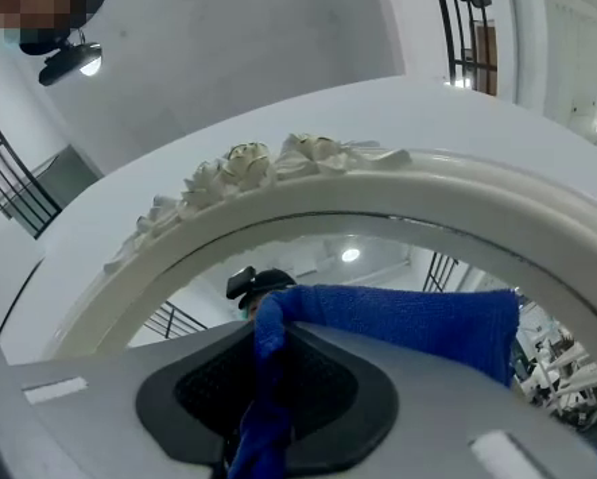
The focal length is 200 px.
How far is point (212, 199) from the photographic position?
18.2 cm

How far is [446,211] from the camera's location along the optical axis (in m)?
0.122

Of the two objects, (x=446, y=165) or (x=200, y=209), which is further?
(x=200, y=209)

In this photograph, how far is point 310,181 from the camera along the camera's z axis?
0.531 feet

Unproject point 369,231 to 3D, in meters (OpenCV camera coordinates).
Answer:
(0.060, -0.006, 0.170)

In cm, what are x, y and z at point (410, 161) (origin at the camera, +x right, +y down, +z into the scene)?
(8.1, -5.4, 13.2)

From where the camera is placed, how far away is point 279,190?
173 mm

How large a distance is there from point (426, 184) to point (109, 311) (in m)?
0.299

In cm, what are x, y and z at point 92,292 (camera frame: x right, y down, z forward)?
(-21.3, 6.3, 15.1)

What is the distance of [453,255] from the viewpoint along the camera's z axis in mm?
136

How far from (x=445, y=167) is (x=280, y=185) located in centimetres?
12.6

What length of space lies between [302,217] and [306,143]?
0.066 meters

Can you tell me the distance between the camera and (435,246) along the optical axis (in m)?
0.143

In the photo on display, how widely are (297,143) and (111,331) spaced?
273 millimetres

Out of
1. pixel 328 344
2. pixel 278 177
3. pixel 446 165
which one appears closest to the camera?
pixel 328 344

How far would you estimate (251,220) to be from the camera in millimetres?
190

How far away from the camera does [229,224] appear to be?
7.48 inches

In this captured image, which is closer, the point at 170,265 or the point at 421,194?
the point at 421,194

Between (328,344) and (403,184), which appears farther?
(403,184)

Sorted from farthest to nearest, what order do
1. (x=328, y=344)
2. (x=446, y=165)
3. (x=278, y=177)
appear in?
(x=278, y=177), (x=446, y=165), (x=328, y=344)

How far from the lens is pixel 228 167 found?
7.19 inches

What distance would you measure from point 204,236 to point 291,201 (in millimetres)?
95

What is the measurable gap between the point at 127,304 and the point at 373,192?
25.7cm
